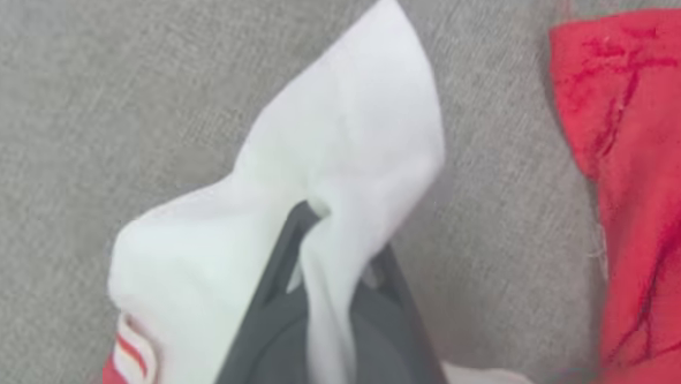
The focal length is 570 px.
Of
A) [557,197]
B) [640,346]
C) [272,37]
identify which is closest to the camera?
[640,346]

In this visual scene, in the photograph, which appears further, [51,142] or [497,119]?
[51,142]

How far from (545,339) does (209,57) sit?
0.513 ft

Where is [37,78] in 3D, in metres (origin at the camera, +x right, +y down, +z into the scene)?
(-0.124, -0.047, 0.232)

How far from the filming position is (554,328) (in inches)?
7.10

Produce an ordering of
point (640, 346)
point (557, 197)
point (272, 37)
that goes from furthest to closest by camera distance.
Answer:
point (272, 37)
point (557, 197)
point (640, 346)

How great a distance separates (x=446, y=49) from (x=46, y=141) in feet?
0.524

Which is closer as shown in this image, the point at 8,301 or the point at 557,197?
the point at 557,197

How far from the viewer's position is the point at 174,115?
0.702ft

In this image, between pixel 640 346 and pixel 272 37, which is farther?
pixel 272 37

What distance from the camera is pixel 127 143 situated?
0.712ft

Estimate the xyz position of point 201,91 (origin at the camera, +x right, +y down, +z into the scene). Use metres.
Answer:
(-0.053, -0.038, 0.213)

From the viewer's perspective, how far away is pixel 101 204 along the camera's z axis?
0.215 metres

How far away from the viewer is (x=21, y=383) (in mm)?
211

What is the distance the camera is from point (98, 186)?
8.53 inches

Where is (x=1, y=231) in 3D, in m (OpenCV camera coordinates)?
(-0.133, 0.015, 0.224)

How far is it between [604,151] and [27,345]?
0.705 ft

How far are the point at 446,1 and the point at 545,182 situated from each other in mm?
73

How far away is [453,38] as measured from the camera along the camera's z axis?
197 mm

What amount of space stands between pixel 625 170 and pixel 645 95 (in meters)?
0.023

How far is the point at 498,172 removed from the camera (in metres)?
0.189

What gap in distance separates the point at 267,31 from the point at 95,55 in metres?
0.073

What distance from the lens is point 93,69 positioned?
22.6cm
